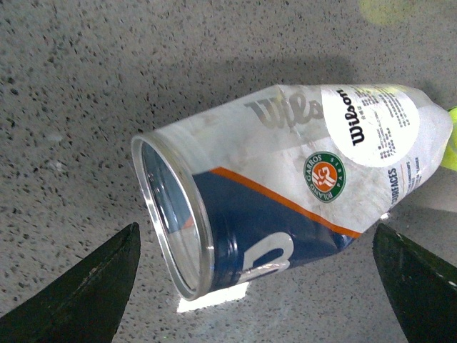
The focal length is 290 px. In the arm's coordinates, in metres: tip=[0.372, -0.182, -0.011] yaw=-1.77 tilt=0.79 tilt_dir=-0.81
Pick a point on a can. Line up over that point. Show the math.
Can: at (260, 185)
Where the gripper would land: (240, 233)
Error right in the picture ≈ 0.011 m
Error up in the picture ≈ 0.018 m
Picture right, in the arm's axes = (cos(yaw), sin(yaw)) = (cos(-1.77), sin(-1.77)) = (-0.198, -0.980)
Picture up, in the arm's axes = (-sin(yaw), cos(yaw)) = (0.980, -0.198)
Move = error right × picture right + error up × picture up = 0.011 × (-0.198, -0.980) + 0.018 × (0.980, -0.198) = (0.015, -0.014) m
Target = tip + move = (0.372, -0.182) + (0.015, -0.014) = (0.387, -0.196) m
Length of the move = √(0.015² + (-0.014)²) = 0.021 m
Lined up before the move (within 0.02 m)? 0.021 ≥ 0.02, so no
